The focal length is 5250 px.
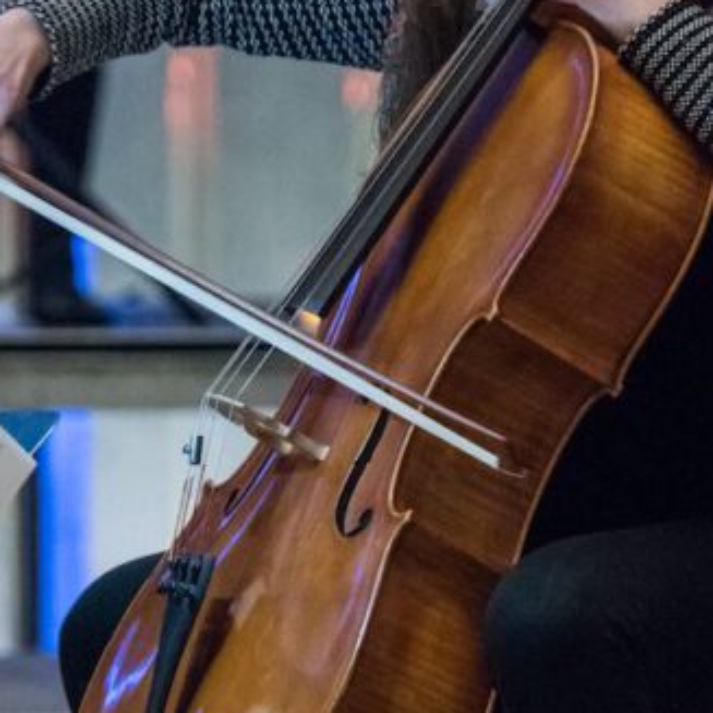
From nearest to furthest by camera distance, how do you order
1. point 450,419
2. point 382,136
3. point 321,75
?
point 450,419 < point 382,136 < point 321,75

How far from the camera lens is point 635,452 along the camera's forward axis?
11.0ft

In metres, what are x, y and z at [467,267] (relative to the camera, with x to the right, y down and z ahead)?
(0.06, -0.05, 3.04)

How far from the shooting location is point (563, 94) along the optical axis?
10.0ft

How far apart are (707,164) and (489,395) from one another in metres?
0.20

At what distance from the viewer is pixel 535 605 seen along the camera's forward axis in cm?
291

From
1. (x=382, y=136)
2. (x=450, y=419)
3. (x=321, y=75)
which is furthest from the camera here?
(x=321, y=75)

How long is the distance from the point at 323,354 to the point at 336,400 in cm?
11

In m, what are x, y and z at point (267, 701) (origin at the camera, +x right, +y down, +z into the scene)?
(-0.05, 0.19, 2.87)

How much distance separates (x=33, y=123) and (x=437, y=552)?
17.4 ft

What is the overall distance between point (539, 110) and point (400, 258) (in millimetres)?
139

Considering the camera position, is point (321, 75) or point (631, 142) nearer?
point (631, 142)

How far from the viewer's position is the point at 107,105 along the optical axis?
10.3 meters

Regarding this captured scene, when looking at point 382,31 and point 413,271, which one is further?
point 382,31

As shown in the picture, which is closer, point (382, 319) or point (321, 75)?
point (382, 319)

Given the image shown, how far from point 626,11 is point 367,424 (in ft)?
0.95

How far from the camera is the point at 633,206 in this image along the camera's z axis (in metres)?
3.00

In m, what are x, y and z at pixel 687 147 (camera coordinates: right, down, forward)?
(0.19, -0.12, 3.06)

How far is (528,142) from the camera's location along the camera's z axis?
3.06 meters

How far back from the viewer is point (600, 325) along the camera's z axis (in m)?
3.01

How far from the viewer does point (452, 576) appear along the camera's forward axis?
117 inches

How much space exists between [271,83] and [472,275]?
23.9 feet

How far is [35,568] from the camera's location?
9.11 m
